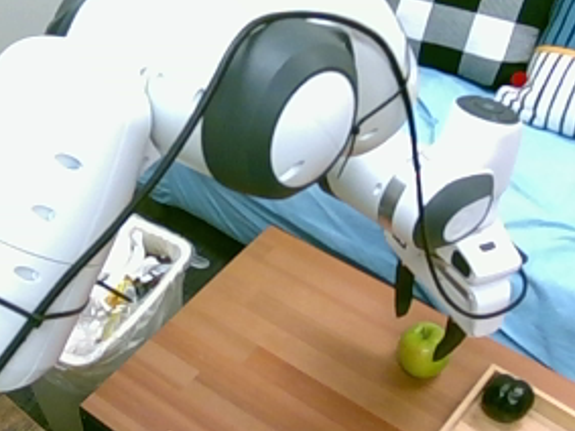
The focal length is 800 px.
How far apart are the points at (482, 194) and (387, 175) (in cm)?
9.6
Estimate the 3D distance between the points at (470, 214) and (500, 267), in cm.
10.2
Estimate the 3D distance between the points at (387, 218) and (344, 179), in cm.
6.3
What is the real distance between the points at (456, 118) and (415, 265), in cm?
23.4
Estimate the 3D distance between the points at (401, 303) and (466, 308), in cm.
15.6
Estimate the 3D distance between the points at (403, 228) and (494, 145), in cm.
12.6
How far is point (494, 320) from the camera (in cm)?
92.1
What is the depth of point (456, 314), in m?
0.950
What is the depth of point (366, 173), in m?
0.838
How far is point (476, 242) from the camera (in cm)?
89.9
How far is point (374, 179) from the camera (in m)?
0.832
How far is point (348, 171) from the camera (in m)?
0.852
